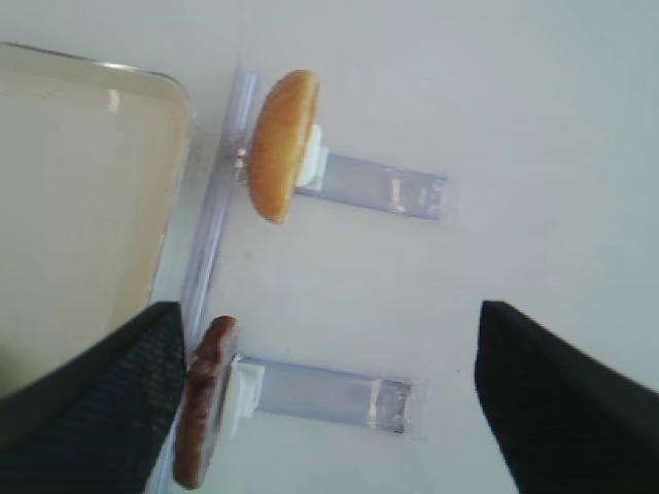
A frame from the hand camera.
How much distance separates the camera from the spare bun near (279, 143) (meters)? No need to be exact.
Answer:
about 0.26 meters
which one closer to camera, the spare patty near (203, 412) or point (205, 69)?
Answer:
the spare patty near (203, 412)
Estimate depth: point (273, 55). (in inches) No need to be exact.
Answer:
about 14 inches
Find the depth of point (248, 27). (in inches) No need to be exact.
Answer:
about 14 inches
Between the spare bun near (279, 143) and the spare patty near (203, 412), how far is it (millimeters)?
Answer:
about 141 millimeters
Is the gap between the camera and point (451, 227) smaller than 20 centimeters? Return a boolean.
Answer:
false
